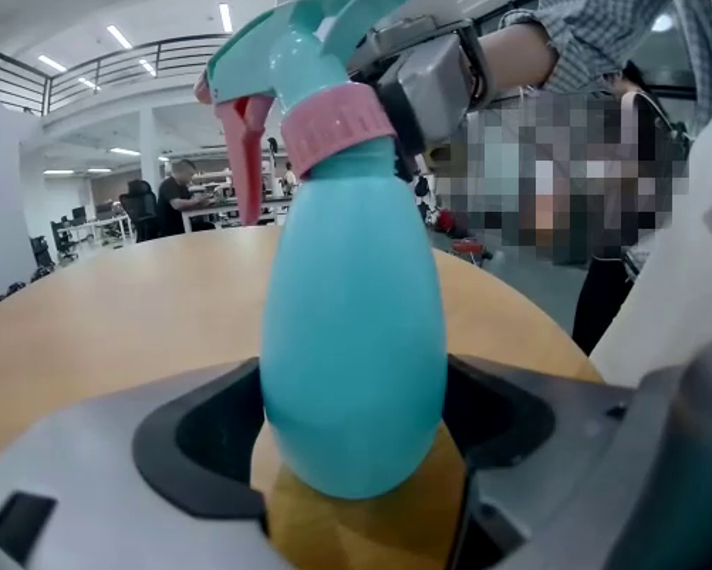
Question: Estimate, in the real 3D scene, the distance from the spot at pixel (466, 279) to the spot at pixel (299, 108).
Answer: 28 centimetres.

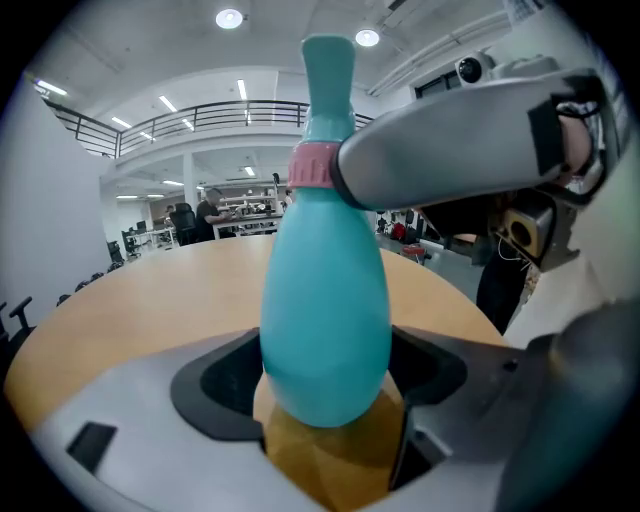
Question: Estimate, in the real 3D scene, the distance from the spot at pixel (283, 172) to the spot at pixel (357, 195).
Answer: 522 centimetres.

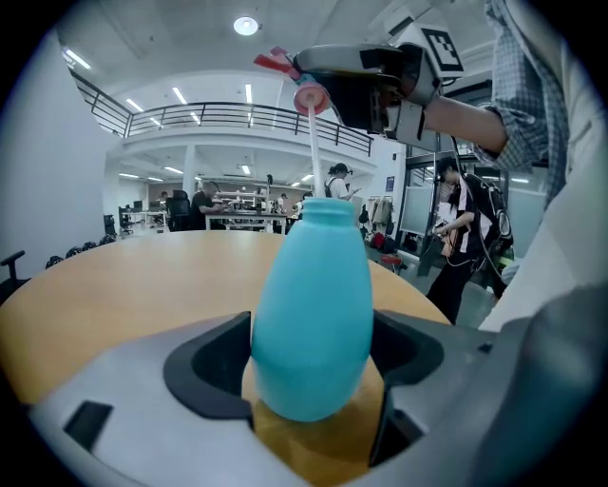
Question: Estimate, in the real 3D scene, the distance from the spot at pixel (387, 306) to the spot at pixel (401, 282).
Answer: 12 centimetres.

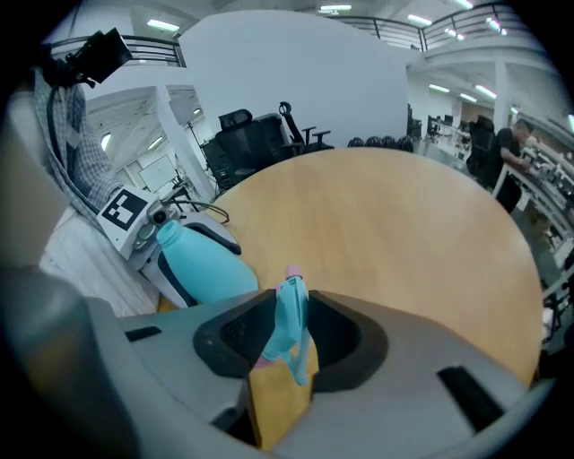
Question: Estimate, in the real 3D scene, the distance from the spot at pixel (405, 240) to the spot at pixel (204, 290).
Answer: 31 centimetres.

